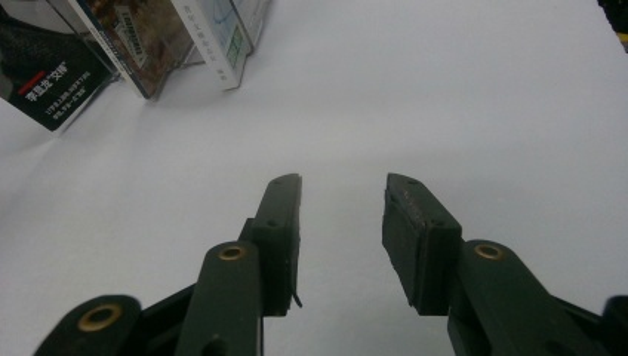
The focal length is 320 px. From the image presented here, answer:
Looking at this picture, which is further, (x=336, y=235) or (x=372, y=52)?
(x=372, y=52)

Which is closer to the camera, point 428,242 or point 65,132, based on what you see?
point 428,242

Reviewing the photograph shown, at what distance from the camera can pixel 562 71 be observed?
189mm

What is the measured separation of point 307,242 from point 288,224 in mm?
100

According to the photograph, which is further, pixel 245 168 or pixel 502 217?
pixel 245 168

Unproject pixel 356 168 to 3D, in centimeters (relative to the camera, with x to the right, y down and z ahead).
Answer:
(2.5, -0.6, 19.0)

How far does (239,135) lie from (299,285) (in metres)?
0.124

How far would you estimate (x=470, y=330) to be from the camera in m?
0.065

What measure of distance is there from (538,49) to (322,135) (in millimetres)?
149

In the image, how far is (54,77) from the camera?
0.294m

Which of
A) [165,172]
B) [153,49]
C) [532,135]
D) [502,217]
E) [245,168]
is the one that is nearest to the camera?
[502,217]

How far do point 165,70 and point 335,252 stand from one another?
252mm

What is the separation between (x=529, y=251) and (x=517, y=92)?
0.100 meters

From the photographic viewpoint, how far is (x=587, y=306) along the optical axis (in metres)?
0.122

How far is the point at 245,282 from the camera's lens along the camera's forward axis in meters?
0.060

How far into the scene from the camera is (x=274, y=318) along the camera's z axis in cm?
15.3

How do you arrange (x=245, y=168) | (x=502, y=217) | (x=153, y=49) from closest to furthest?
(x=502, y=217), (x=245, y=168), (x=153, y=49)

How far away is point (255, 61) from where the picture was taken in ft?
0.944

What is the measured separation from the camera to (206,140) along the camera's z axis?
24.4 cm

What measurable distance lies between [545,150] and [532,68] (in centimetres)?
6.4

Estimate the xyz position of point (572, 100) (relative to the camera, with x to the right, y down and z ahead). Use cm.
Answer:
(14.2, -4.3, 17.6)

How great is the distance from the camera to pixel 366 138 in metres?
0.201

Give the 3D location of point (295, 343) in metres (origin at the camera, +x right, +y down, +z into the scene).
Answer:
(-0.008, 0.074, 0.144)
